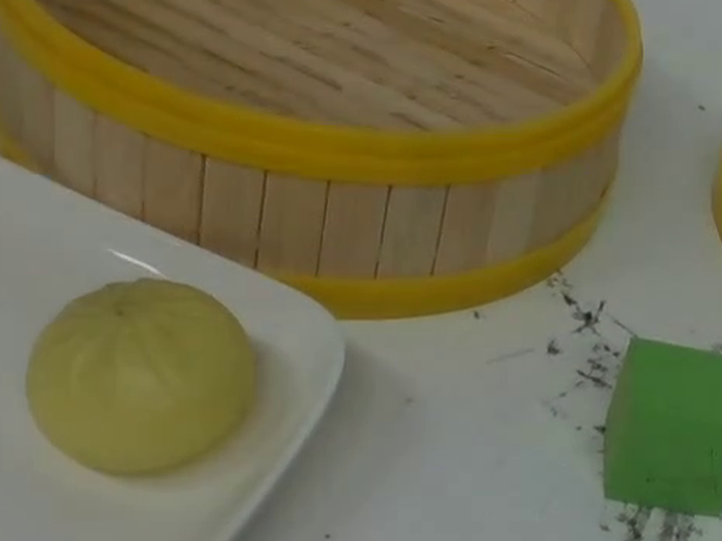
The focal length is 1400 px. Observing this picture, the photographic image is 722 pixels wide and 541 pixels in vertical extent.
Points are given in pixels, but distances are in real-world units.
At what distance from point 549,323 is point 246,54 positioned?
15.2cm

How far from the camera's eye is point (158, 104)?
1.382 feet

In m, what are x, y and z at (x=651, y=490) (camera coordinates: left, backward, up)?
(-0.082, -0.390, -0.063)

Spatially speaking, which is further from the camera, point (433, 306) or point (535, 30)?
point (535, 30)

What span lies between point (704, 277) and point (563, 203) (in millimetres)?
67

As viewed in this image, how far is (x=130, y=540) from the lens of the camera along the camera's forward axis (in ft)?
1.187

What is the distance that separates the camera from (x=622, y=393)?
398mm

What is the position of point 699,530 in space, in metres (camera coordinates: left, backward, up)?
(-0.096, -0.389, -0.074)

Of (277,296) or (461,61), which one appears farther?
(461,61)

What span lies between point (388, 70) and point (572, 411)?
16.5 centimetres

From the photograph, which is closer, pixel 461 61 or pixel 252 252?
pixel 252 252

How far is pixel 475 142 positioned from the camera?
1.383ft

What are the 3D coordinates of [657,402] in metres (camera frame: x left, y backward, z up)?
(-0.081, -0.380, -0.037)

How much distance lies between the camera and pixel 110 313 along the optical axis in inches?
14.63

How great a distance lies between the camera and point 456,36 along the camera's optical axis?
557 mm

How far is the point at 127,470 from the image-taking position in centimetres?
37.0

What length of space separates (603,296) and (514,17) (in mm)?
147

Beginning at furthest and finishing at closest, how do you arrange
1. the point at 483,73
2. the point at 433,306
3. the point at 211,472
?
the point at 483,73
the point at 433,306
the point at 211,472

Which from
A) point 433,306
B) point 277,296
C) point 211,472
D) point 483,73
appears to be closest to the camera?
point 211,472

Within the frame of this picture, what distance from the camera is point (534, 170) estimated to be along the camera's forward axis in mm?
439

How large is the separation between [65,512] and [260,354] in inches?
2.71

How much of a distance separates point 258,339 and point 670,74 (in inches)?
11.15

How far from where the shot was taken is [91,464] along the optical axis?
0.373 m
